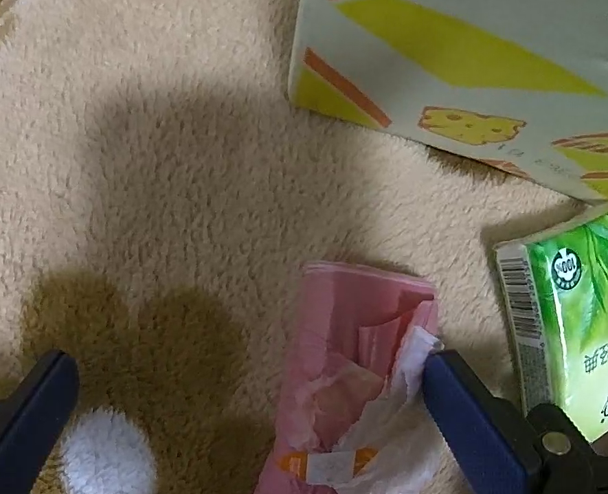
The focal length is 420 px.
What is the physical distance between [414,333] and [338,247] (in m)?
0.038

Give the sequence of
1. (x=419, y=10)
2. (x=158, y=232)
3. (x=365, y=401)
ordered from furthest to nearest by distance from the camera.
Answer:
(x=158, y=232) > (x=365, y=401) > (x=419, y=10)

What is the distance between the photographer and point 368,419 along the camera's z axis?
98 mm

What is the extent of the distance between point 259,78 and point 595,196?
0.128 m

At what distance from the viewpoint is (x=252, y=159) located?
0.128m

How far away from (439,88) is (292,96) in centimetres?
4.7

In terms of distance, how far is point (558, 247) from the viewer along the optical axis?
10.9cm

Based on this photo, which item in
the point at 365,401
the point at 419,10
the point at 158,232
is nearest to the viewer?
the point at 419,10

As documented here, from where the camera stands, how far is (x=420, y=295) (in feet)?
0.362

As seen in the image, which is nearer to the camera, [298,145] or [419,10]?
[419,10]

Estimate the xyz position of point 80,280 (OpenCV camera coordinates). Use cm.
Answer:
(-6.9, 1.1, 11.8)

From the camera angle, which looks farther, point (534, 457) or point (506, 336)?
point (506, 336)

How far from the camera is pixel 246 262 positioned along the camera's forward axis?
0.409ft

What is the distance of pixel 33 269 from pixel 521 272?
15.2 cm

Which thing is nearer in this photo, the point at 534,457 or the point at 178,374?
the point at 534,457

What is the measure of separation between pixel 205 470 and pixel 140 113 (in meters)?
0.114

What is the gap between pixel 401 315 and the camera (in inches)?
4.10

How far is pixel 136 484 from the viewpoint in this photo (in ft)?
0.359

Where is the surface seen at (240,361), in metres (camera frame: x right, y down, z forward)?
(-0.018, 0.034, 0.121)

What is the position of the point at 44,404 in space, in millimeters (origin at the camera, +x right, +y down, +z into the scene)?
(-60, 38, 81)

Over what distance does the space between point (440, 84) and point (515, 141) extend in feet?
0.115

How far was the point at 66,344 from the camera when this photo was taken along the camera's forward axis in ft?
0.374

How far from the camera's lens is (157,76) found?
0.411 ft
